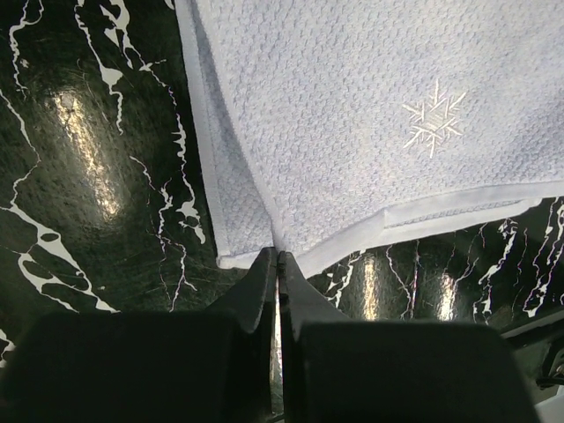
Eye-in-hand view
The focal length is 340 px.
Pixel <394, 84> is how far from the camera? about 0.176 metres
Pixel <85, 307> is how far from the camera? about 0.185 metres
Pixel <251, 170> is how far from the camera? about 0.176 metres
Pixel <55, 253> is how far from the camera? about 0.168 metres
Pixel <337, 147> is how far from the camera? about 0.181 metres
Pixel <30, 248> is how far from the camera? about 0.163 metres
